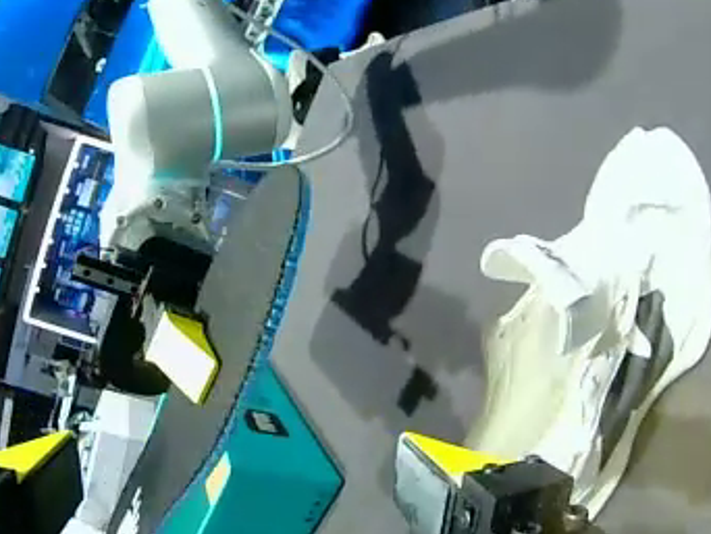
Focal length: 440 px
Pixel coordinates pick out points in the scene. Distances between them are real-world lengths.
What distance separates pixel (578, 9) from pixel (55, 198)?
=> 6.39 meters
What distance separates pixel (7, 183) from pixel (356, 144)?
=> 6.19 meters
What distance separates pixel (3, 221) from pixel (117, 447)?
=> 3.59 meters
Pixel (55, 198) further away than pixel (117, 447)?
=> yep
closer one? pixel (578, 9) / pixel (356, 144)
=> pixel (578, 9)
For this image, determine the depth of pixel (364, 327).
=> 0.54 meters
